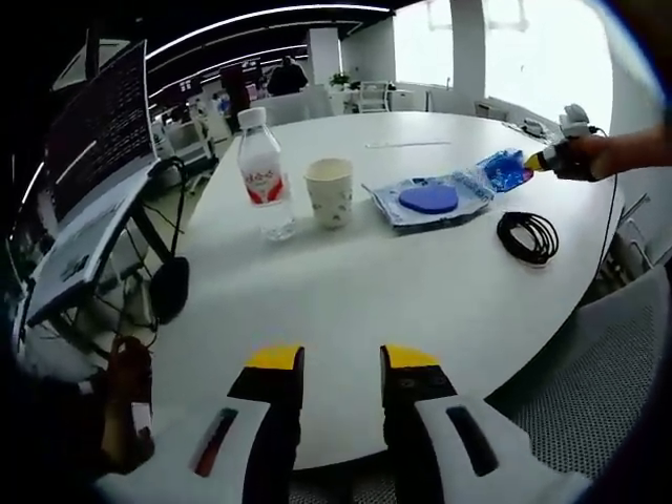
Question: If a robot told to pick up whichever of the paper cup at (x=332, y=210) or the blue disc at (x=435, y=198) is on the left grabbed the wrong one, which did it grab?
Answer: the blue disc

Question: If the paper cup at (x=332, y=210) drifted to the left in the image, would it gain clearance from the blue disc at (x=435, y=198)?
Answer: yes

